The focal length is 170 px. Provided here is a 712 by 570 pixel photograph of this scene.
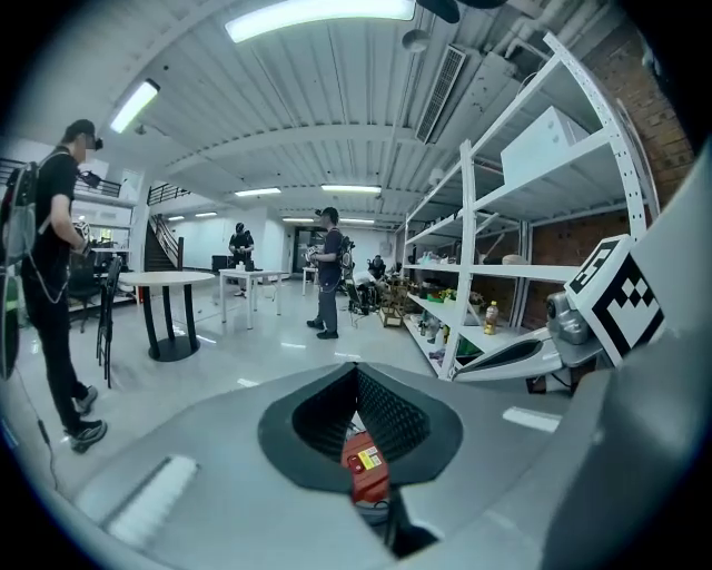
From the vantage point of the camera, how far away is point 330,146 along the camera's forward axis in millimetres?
2312

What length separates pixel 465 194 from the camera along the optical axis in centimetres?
100.5

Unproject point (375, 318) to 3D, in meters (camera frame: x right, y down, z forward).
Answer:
(0.351, 0.660, 3.003)

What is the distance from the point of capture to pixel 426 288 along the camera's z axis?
6.716 feet

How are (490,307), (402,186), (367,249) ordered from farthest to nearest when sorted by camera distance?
1. (367,249)
2. (402,186)
3. (490,307)

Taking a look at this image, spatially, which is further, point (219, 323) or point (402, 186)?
point (402, 186)

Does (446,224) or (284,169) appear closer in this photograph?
(446,224)

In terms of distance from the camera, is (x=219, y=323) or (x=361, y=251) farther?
(x=361, y=251)

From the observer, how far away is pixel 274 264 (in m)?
5.00

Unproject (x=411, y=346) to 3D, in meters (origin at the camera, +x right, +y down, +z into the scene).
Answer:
(0.685, 0.801, 1.969)

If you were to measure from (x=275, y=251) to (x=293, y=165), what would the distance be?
284.7cm

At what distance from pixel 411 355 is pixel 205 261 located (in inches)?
263.80

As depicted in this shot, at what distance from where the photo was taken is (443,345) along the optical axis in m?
1.51

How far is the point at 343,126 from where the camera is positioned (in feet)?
5.84

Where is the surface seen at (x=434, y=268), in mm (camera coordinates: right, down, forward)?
(773, -138, 1570)

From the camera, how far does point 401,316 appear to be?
8.661 ft

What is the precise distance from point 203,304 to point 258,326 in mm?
1590

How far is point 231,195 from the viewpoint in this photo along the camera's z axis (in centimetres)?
390.8

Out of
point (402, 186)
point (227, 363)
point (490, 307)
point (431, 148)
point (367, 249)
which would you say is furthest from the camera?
point (367, 249)

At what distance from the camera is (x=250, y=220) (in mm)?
4717

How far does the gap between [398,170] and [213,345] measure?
4066 millimetres

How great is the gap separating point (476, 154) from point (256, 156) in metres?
3.40

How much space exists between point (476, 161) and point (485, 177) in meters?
0.23
